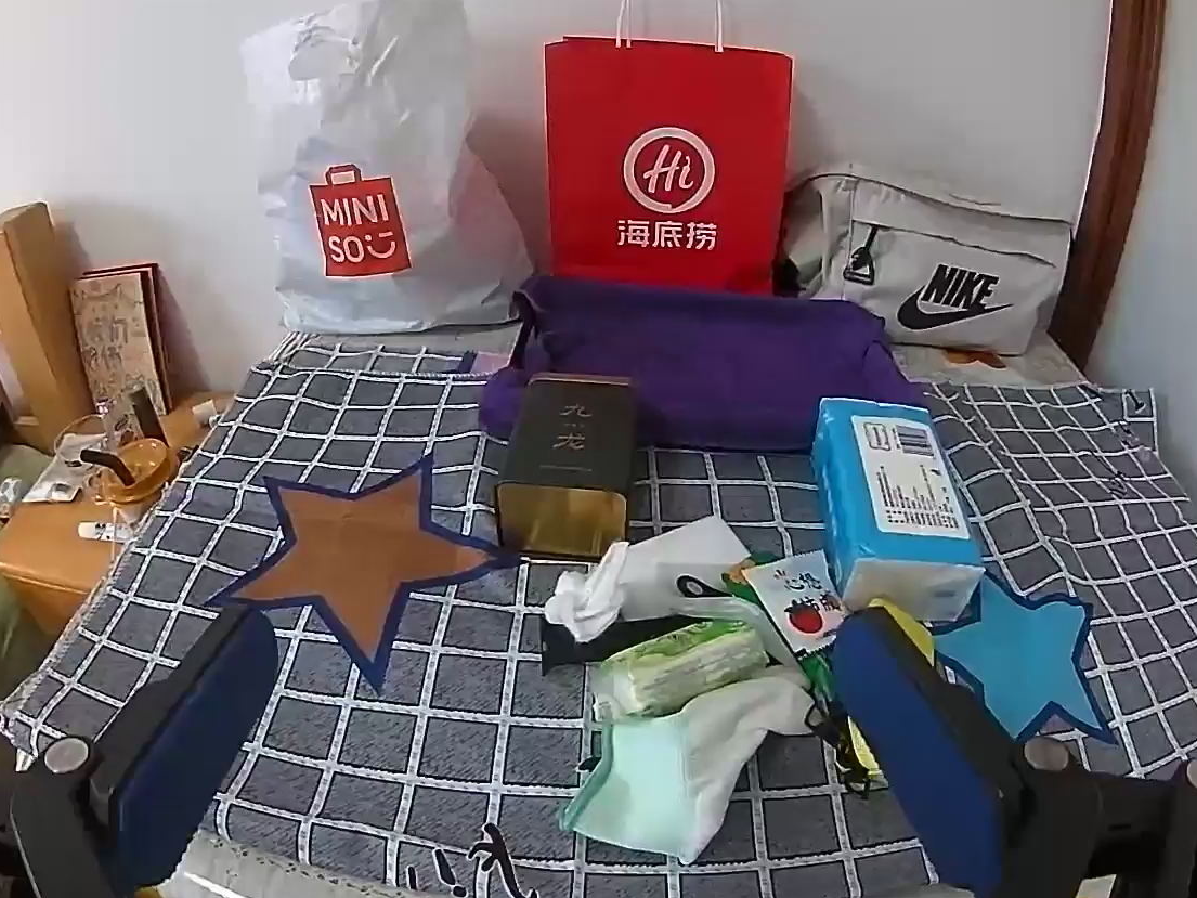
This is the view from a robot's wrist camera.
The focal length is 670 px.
Question: In standard pixel coordinates, does the blue tissue pack at 894,505 have a larger x-coordinate than the brown star?
Answer: yes

Question: Seen from in front of a backlit sign showing this photo, does the brown star appear to the left or right of the green tissue pack at 682,662?
Answer: left

Question: Would turning the camera left reduce the error in centring the Miniso bag at 374,191?
Answer: yes

Question: A hand reaching in from which edge of the photo is more likely to knock the checked cloth at 374,754, left or right?
Answer: left

